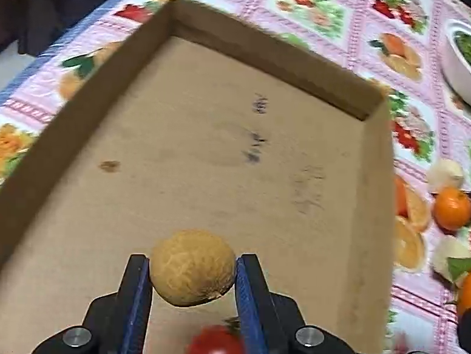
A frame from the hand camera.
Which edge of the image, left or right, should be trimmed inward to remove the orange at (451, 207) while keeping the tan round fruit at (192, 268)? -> right
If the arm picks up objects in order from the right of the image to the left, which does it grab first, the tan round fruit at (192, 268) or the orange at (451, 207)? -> the orange
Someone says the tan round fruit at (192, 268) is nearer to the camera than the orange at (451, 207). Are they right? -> yes
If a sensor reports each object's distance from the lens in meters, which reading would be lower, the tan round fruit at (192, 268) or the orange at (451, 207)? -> the tan round fruit
